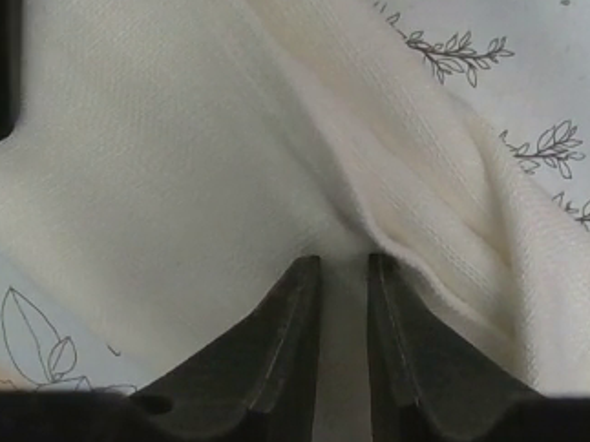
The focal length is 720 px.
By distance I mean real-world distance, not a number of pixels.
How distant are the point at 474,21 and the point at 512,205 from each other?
38 millimetres

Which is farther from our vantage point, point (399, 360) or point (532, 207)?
point (532, 207)

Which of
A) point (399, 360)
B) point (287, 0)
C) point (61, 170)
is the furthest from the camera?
point (61, 170)

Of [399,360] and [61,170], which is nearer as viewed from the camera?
[399,360]

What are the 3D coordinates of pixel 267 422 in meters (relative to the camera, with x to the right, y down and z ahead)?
(-0.002, 0.018, 0.067)

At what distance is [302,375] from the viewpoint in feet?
0.331

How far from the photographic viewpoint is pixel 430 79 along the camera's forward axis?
0.457 feet

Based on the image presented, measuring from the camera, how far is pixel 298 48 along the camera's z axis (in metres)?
0.130

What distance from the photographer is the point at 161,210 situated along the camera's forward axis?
152 mm

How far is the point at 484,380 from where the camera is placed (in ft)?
0.268

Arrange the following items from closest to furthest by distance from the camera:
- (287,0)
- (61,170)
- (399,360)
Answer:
(399,360) < (287,0) < (61,170)

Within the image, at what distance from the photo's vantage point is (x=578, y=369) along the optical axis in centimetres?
15.4

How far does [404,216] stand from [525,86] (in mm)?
36

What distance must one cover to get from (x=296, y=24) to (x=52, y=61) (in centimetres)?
4.9

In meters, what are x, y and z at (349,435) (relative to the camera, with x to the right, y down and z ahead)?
(0.011, 0.043, 0.148)

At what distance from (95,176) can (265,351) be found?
73 mm

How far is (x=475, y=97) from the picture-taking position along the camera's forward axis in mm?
142

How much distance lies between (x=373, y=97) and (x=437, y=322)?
1.90 inches

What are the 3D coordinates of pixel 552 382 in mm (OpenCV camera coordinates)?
(57, 36, 156)

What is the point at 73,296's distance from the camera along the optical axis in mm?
167

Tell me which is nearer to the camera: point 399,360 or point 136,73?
point 399,360

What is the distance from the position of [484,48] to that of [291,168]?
0.045 metres

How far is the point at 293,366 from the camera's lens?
91 millimetres
